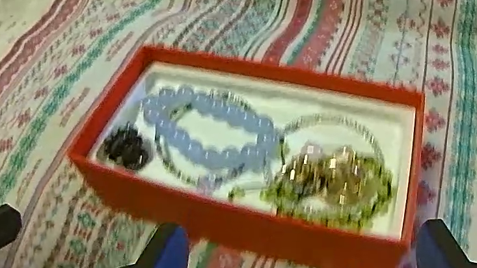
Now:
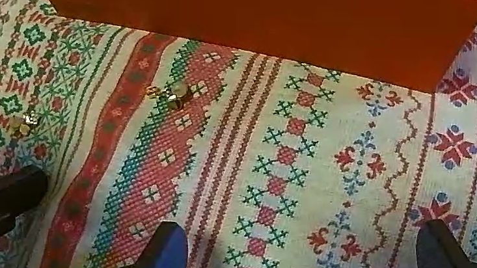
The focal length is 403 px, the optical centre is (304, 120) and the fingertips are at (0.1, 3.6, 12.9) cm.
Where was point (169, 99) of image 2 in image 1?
out of view
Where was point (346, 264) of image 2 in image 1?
out of view
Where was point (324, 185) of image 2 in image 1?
out of view
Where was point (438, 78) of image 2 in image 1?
out of view
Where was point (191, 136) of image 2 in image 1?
out of view
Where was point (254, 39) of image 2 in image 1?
[255, 250]
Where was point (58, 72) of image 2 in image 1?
[109, 255]
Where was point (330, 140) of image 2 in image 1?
out of view
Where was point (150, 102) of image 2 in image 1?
out of view
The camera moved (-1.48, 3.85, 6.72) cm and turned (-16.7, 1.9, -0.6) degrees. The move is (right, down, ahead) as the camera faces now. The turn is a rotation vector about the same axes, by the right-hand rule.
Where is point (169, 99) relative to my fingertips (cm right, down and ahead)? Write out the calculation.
Match in image 1: out of view, so can't triangulate
Depth by eye ≈ 15.1 cm
Right of the camera ≈ -5.3 cm
Down from the camera ≈ -0.8 cm
From the fingertips = (right, down, depth) - fingertips = (-5.3, -0.8, 15.1) - (0.1, 3.6, 12.9) = (-5.4, -4.4, 2.2) cm
Between the fingers? no
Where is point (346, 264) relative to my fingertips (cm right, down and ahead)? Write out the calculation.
Match in image 1: out of view, so can't triangulate
Depth by eye ≈ 13.0 cm
Right of the camera ≈ 1.4 cm
Down from the camera ≈ 4.9 cm
From the fingertips = (right, down, depth) - fingertips = (1.4, 4.9, 13.0) - (0.1, 3.6, 12.9) = (1.3, 1.3, 0.1) cm
Between the fingers? maybe
